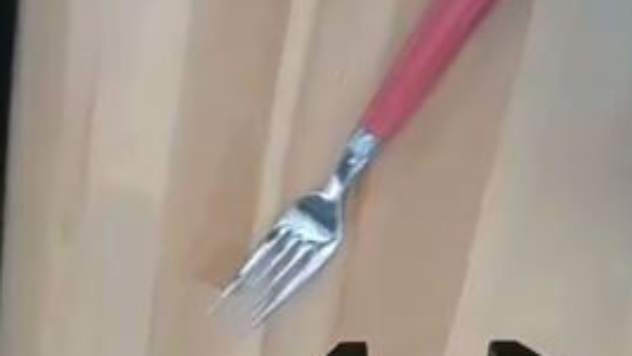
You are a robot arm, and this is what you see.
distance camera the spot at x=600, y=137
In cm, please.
about 25.9 centimeters
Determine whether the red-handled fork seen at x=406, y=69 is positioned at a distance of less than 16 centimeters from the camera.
no
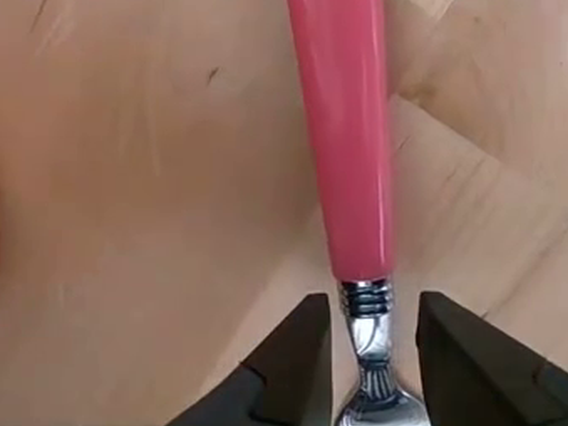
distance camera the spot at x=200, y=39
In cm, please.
about 11.0 centimeters
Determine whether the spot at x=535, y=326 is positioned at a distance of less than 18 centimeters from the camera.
yes
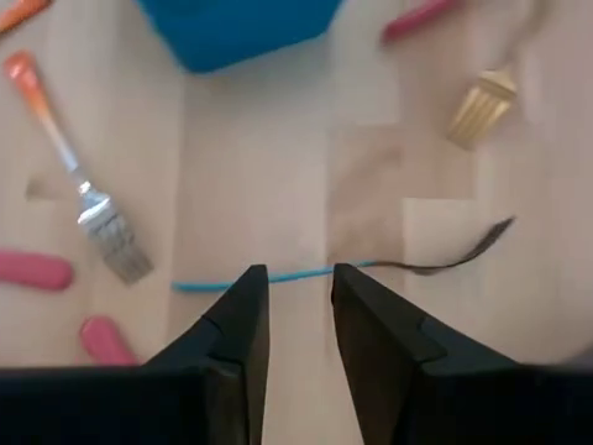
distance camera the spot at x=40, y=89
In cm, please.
about 24.3 centimeters
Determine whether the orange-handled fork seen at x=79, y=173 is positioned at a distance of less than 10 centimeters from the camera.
no
